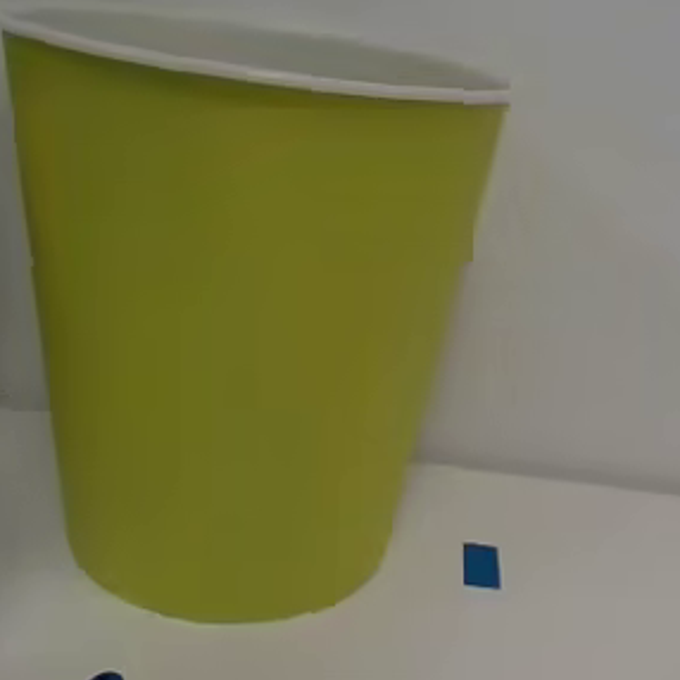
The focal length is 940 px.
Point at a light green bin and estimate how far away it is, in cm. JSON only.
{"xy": [250, 348], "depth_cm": 34.3}
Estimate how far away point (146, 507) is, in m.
0.38
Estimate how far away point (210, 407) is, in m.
0.35
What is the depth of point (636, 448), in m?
0.58
